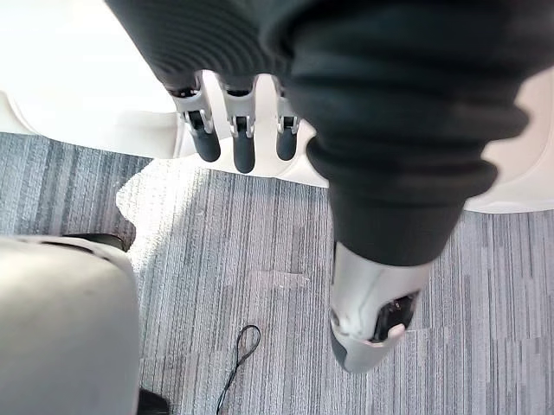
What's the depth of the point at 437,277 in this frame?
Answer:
81.6cm
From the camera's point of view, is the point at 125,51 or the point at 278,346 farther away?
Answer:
The point at 278,346
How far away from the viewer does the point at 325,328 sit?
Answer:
67.7cm
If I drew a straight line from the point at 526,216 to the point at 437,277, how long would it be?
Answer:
54.8cm
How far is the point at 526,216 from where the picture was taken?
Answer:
101.7cm
